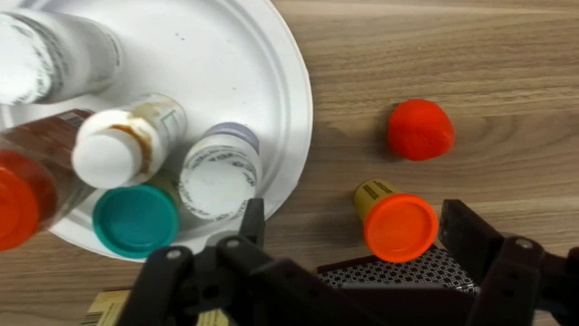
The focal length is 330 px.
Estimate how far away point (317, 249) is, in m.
0.292
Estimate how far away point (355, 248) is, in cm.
29.5
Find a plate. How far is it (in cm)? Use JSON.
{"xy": [216, 59], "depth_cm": 23.1}
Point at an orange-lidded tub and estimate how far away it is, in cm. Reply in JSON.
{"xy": [398, 226], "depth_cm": 23.1}
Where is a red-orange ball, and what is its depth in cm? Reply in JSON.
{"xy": [420, 129], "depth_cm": 22.2}
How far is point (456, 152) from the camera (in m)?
0.276
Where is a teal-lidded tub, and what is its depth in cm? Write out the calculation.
Location: (136, 221)
Edges: (93, 229), (178, 216)
Size in pixels = √((178 - 93)² + (229 - 216)²) = 86 px
True size ≈ 5.1 cm
Depth = focal length × true size / size in pixels = 330 × 5.1 / 86 = 19.6 cm
